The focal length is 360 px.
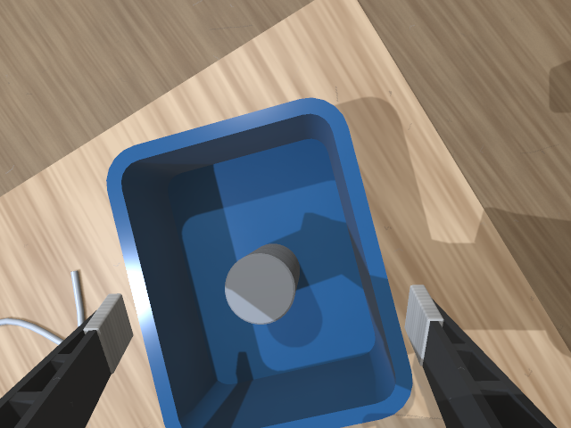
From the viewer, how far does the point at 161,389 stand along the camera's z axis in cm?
17.6

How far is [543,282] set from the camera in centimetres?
22.1

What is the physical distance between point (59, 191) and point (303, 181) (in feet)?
0.54

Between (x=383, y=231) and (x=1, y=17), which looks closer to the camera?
(x=383, y=231)

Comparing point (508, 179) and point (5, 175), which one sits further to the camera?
point (5, 175)

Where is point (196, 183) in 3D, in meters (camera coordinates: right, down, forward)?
(-0.057, -0.020, 0.233)

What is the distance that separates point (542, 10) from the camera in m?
0.22

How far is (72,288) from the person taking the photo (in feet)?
0.80

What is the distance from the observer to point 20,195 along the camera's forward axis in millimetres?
246

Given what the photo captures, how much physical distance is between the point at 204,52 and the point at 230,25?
0.080 feet

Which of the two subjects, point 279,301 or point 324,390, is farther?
point 324,390

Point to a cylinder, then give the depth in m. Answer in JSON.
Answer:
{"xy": [263, 283], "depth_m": 0.171}

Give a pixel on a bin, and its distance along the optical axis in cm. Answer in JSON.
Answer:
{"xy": [231, 213], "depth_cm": 23.1}

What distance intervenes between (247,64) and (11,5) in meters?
0.17

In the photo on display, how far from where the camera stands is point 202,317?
23.3 centimetres

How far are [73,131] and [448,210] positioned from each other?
25.2 centimetres

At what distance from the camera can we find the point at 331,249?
22.6 cm

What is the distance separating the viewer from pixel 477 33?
0.22 metres

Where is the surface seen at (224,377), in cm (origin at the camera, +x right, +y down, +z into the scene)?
(-3.9, 10.5, 23.2)
